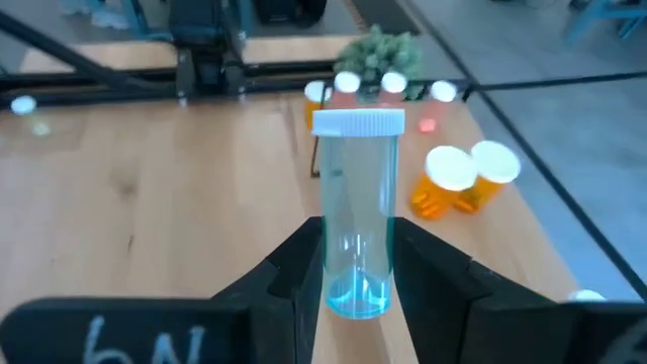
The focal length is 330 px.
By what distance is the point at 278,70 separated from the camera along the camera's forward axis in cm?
66.5

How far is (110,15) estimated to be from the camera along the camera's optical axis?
2.088 meters

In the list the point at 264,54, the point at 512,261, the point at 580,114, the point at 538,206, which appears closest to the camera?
the point at 512,261

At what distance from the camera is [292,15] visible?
2.632 meters

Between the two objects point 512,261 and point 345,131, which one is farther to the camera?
point 512,261

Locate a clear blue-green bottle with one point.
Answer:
(356, 211)

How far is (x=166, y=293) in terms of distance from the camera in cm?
39.6

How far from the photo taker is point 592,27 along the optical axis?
2.884 meters

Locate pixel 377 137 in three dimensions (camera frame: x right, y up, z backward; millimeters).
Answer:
(16, 12, -93)

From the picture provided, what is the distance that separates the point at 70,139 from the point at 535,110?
7.878ft

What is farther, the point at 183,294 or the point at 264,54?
the point at 264,54

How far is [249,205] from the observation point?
1.593 ft

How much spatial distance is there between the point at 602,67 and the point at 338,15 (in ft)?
6.904

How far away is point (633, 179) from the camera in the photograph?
1.792 metres

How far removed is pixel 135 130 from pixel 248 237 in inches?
11.20

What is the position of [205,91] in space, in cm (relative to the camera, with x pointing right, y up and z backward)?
(-21.2, 16.0, -58.8)

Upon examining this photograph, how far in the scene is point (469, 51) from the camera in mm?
2461

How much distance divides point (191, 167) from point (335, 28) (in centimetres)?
233.1
